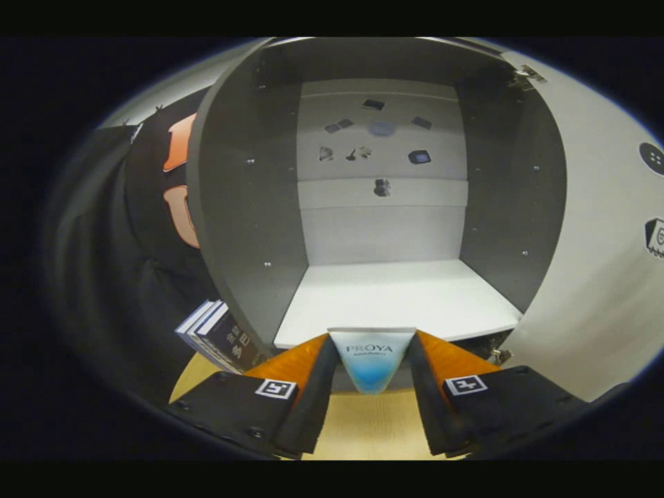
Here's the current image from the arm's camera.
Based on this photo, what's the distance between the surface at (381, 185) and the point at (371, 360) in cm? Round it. 39 cm
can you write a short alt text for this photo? a gripper with orange fingers holds a proya item in front of an open, empty cabinet compartment.
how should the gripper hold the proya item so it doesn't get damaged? gently but firmly, without squeezing hard
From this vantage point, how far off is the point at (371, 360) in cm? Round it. 13 cm
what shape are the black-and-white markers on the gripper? they're square.
